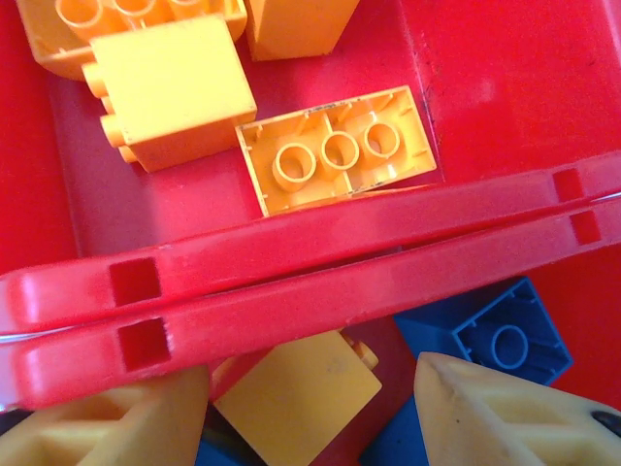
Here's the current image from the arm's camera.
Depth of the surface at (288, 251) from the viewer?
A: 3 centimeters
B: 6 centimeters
B: 6 centimeters
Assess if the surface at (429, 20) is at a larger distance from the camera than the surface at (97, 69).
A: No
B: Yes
B: Yes
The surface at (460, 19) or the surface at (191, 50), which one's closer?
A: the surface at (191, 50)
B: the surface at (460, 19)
A: the surface at (191, 50)
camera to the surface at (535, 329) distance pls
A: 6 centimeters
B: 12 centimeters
B: 12 centimeters
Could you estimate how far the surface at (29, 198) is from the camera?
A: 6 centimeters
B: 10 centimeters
B: 10 centimeters
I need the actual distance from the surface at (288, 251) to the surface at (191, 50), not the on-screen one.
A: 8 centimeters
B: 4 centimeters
A: 8 centimeters
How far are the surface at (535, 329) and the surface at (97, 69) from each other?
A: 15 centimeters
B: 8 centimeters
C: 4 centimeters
A: 15 centimeters
